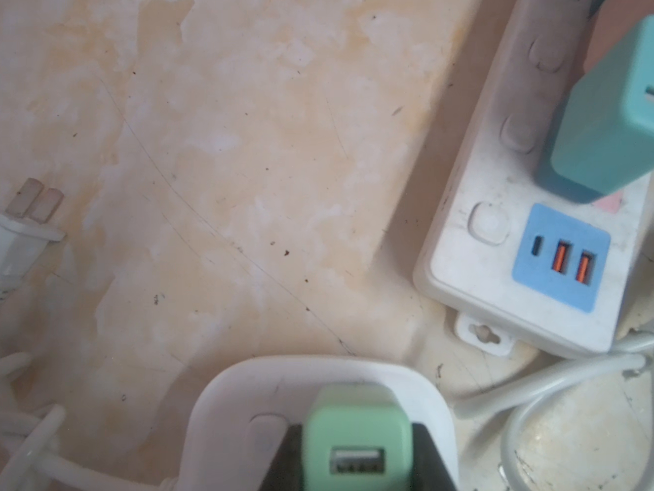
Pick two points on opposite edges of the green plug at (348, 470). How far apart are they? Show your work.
Actual span: about 2.4 cm
Opposite edges: (303, 470), (411, 470)
Apparent span = 411 - 303 = 108 px
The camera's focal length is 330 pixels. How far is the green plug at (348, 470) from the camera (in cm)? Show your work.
Distance = focal length * actual span / apparent span = 330 * 2.4 / 108 = 7.3 cm
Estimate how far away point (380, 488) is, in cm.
7.3
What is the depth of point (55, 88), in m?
0.177
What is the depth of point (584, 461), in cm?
14.7
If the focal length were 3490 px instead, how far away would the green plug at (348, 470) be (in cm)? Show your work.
Distance = focal length * actual span / apparent span = 3490 * 2.4 / 108 = 77.6 cm
